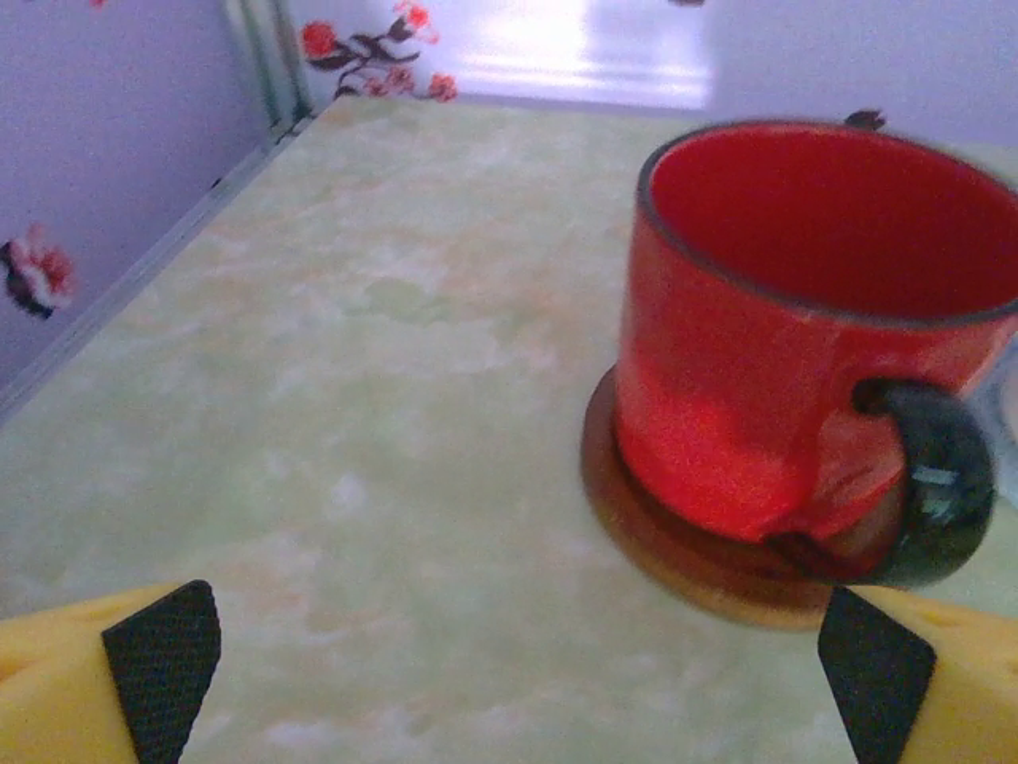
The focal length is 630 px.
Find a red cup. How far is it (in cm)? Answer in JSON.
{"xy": [821, 285], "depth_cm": 18.8}
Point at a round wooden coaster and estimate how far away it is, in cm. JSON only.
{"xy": [740, 581], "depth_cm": 16.5}
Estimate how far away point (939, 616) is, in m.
0.08
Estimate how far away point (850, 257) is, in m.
0.18
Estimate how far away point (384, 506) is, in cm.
19.5
